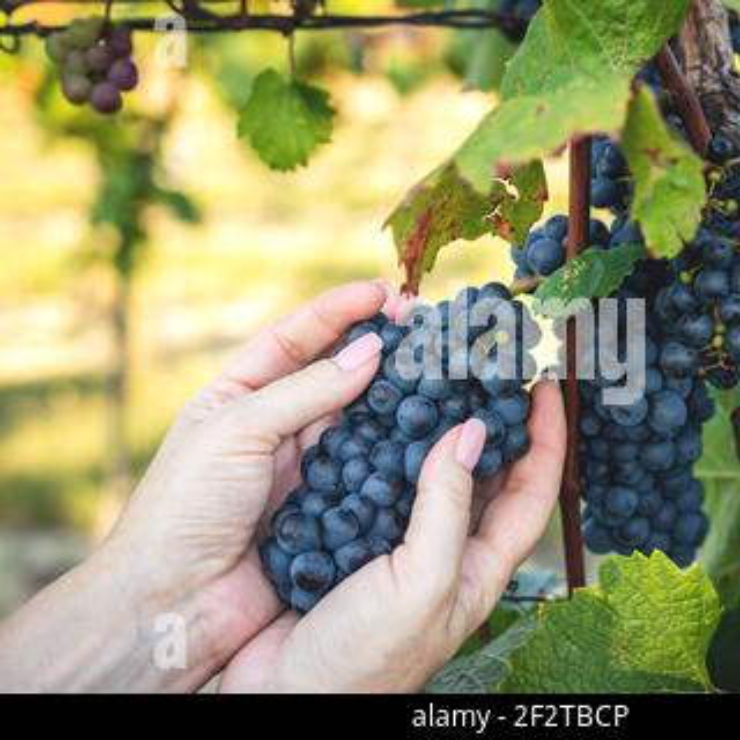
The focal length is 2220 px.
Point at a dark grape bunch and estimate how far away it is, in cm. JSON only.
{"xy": [403, 435], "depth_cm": 88.0}
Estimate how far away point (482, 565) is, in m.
0.892
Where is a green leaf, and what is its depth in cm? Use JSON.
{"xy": [623, 632], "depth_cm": 86.9}
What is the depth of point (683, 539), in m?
1.000
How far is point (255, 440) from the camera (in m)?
0.882
